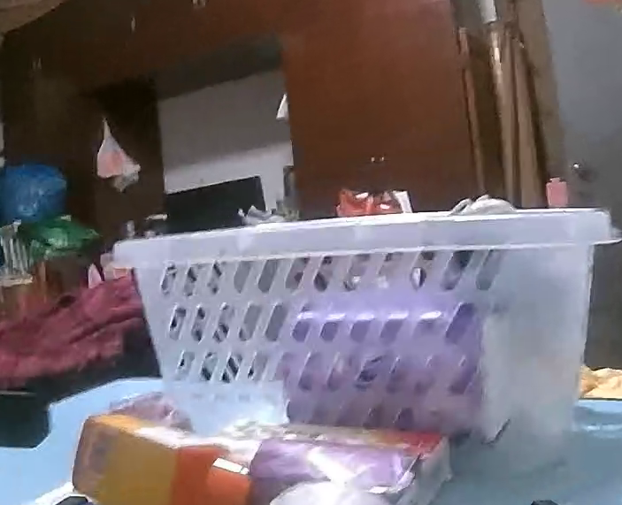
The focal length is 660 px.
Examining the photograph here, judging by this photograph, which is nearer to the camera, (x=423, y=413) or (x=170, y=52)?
(x=423, y=413)

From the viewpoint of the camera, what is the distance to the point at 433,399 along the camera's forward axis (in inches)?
12.32

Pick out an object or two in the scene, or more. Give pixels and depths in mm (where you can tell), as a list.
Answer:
- basket (364, 307): 320 mm
- purple pack (344, 465)
- orange bottle (167, 475): 245 mm

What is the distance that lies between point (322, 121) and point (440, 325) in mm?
2469

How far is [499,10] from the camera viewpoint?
2822mm

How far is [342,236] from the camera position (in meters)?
0.31

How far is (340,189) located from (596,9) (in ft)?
4.38

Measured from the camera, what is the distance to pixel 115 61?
316.0cm

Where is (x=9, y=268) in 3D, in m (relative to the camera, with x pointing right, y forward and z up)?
(-1.513, 3.093, -0.043)

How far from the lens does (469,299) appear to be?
0.972 feet

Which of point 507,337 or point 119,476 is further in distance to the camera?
point 507,337

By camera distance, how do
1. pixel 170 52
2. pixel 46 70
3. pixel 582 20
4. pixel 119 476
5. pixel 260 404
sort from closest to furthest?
pixel 119 476 → pixel 260 404 → pixel 582 20 → pixel 170 52 → pixel 46 70

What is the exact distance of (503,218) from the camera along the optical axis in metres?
0.28

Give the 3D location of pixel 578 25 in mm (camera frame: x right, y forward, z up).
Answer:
(1089, 2482, 974)

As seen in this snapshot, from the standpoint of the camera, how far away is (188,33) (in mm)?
2961

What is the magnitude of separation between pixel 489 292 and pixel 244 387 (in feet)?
0.49

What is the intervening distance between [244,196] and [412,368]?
2.86 m

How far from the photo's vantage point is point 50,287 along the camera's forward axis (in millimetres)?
3049
